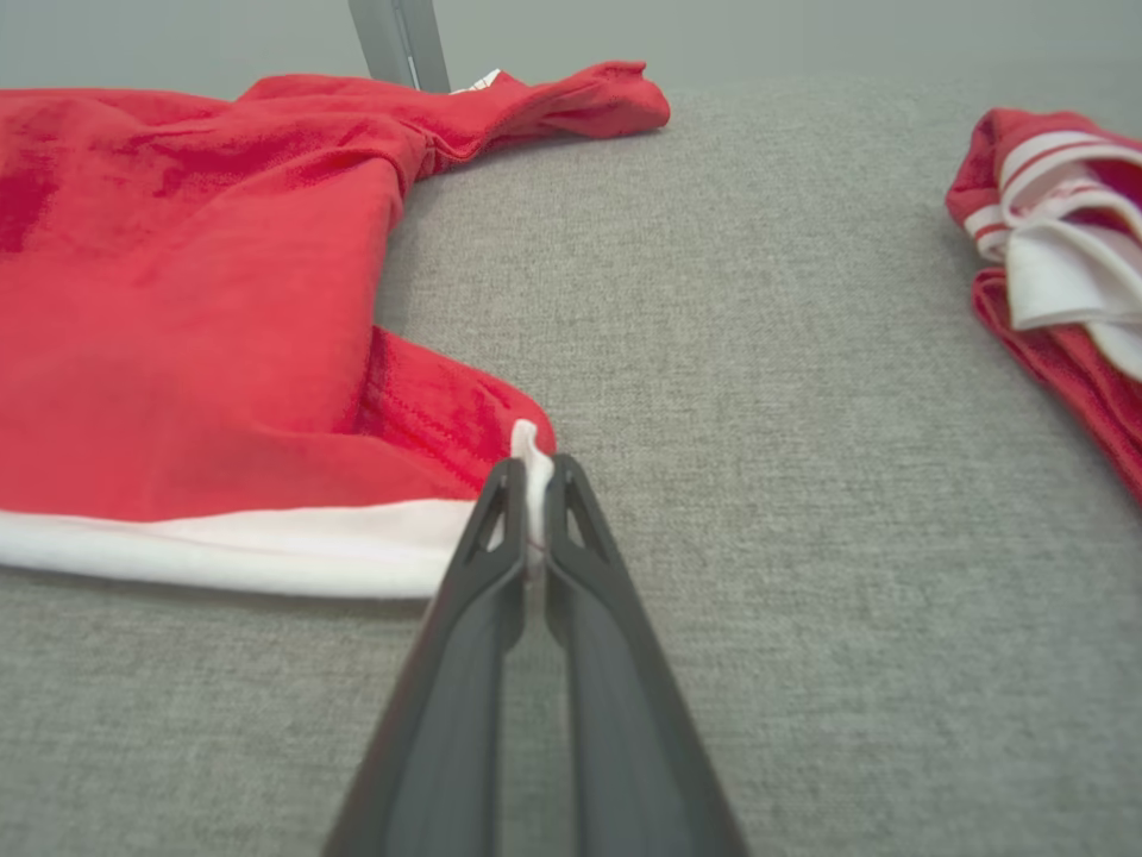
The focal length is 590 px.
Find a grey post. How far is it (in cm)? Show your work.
Location: (401, 42)
Endpoints: (364, 54), (439, 37)
Apparent size = √((439 − 364)² + (54 − 37)²) = 77 px
Actual size ≈ 7.2 cm
Distance from the camera = focal length × actual size / apparent size = 590 × 7.2 / 77 = 55.2 cm
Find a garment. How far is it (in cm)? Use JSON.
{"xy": [111, 358], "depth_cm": 14.5}
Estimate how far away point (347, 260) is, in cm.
15.5
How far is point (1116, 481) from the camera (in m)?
0.11
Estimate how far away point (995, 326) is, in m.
0.13
